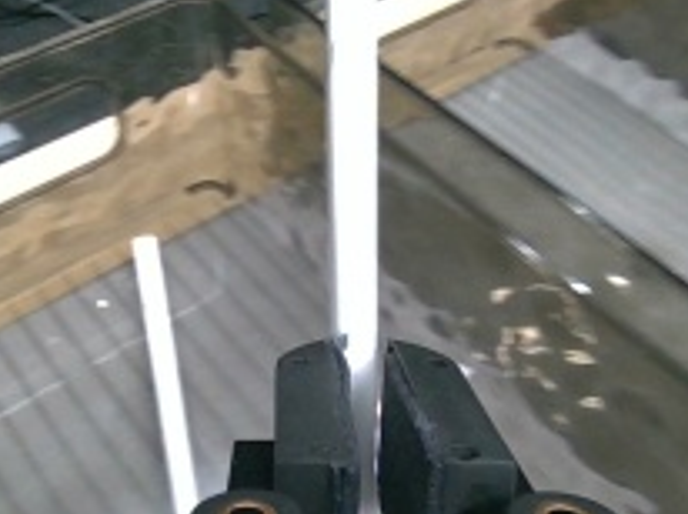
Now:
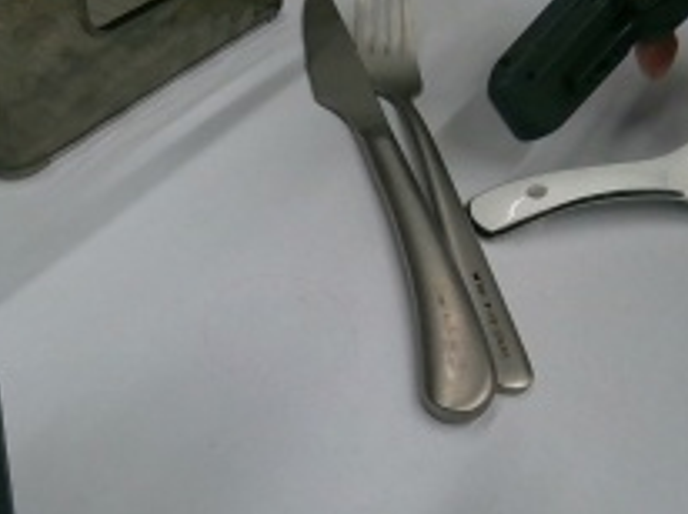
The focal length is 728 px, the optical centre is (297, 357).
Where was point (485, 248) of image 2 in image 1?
out of view
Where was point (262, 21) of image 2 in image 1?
out of view
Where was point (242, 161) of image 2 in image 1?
out of view
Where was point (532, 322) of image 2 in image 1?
out of view
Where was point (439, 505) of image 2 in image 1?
out of view
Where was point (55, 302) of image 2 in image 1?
out of view
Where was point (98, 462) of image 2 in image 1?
out of view
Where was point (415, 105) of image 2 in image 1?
out of view
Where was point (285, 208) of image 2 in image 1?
out of view
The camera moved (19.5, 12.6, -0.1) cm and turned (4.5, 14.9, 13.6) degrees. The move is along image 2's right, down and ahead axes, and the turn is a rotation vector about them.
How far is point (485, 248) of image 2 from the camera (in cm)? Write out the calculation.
In image 1: out of view, so can't triangulate
Depth by eye ≈ 21.7 cm
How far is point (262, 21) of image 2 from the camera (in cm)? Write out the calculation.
In image 1: out of view, so can't triangulate
Depth by eye ≈ 28.4 cm
